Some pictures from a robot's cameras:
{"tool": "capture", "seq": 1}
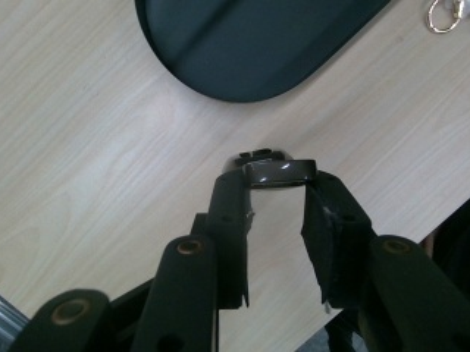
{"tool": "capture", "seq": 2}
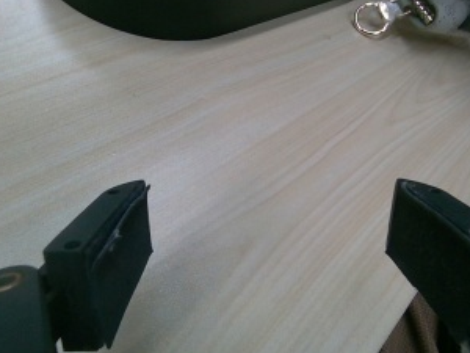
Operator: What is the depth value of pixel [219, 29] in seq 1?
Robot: 0.25 metres.
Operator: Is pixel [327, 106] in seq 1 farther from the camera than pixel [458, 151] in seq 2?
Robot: Yes.
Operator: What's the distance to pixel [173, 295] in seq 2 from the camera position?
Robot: 0.13 metres.
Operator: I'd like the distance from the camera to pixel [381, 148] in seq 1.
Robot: 0.27 metres.
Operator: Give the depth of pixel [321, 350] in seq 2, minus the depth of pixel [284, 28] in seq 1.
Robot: -0.12 metres.
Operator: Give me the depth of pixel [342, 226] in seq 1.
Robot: 0.07 metres.
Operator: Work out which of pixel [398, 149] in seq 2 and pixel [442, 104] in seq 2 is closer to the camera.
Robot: Pixel [398, 149] in seq 2.
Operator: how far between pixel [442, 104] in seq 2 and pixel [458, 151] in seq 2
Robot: 0.04 metres.
